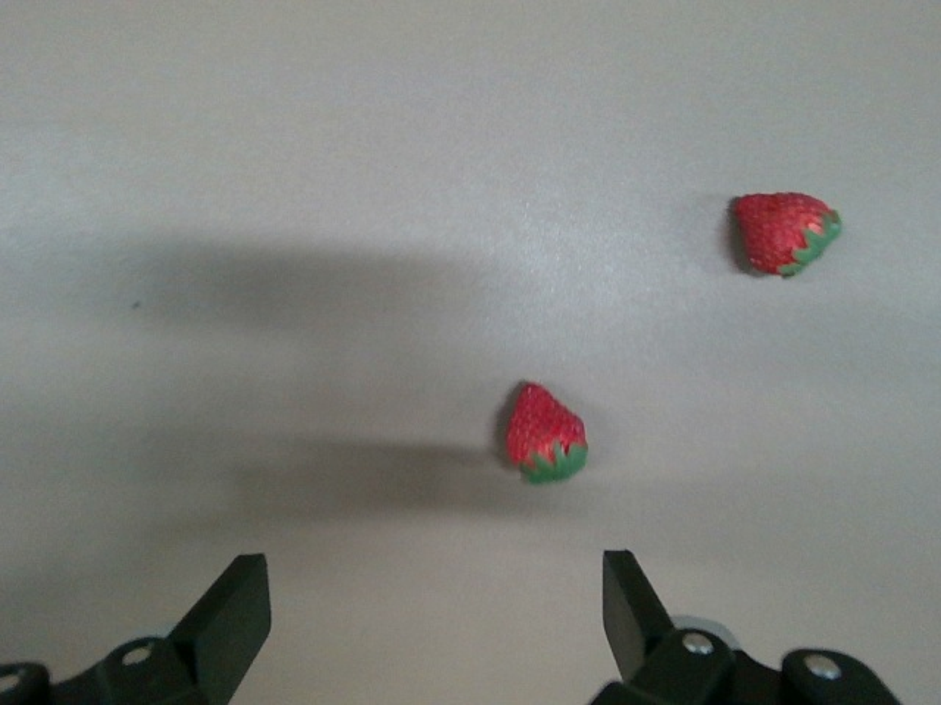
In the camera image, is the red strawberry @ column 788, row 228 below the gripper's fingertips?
no
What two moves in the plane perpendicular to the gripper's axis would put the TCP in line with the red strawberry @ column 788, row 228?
4.9 in to the right, 3.9 in up
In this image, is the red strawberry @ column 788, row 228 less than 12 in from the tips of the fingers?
yes
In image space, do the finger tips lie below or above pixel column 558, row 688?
above
